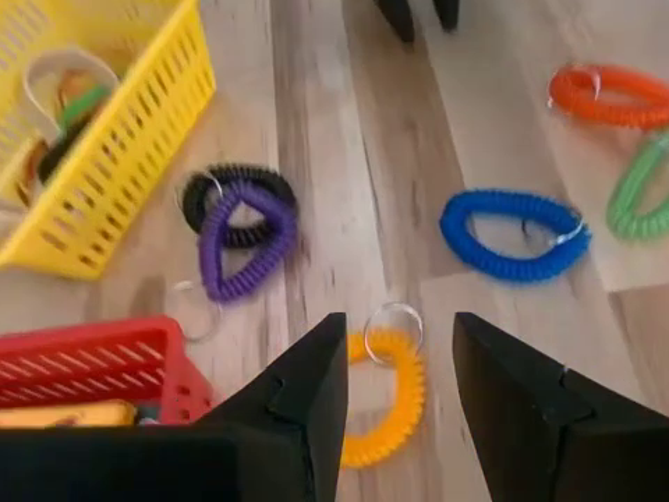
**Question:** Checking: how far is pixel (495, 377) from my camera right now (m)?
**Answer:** Close to 0.078 m.

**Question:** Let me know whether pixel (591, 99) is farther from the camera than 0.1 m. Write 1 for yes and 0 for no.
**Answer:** 1

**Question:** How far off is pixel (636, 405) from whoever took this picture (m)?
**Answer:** Approximately 0.060 m.

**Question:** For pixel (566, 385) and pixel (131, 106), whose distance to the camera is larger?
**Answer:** Pixel (131, 106) is the farther one.

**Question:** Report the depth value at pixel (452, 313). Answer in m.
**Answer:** Close to 0.186 m.

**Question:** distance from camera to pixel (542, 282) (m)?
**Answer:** 0.183 m from the camera.

